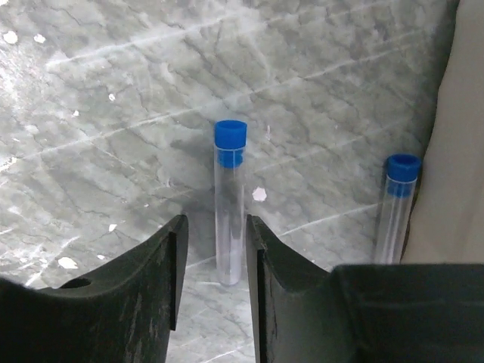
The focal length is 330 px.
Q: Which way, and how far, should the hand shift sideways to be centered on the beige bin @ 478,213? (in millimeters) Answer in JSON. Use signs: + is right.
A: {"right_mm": 98}
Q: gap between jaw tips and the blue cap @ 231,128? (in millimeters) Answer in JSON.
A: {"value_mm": 44}
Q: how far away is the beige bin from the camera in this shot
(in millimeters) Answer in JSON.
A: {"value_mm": 120}
